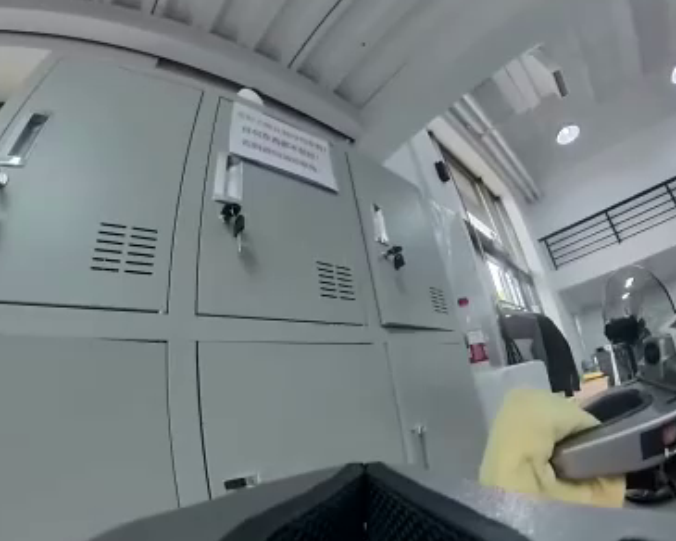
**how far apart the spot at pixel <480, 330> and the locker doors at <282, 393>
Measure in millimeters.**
641 millimeters

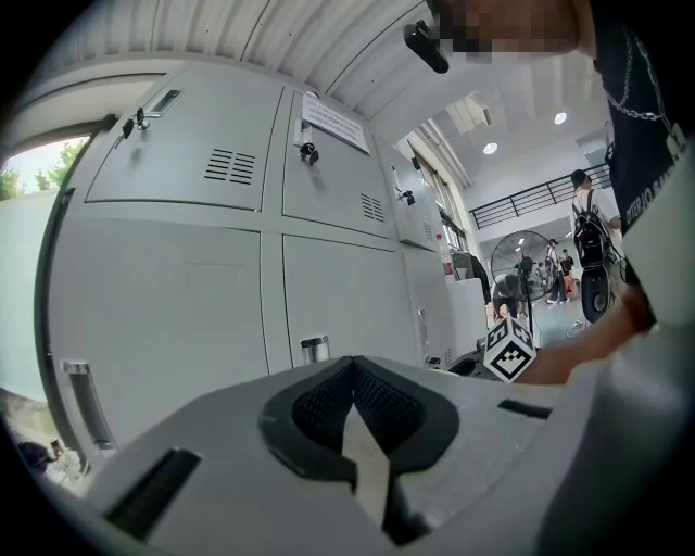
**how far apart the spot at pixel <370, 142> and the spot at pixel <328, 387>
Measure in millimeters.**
627 millimeters

